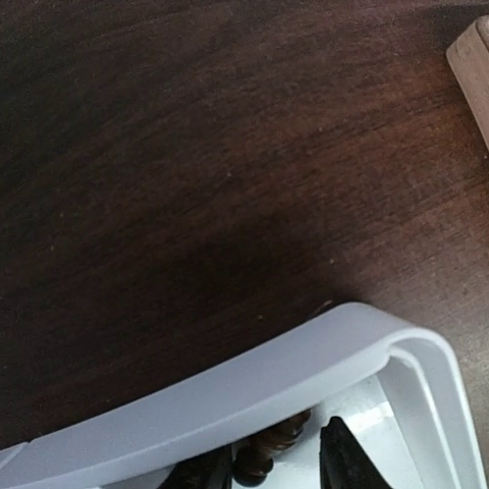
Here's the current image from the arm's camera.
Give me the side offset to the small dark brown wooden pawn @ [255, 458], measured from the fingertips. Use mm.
left by 6 millimetres
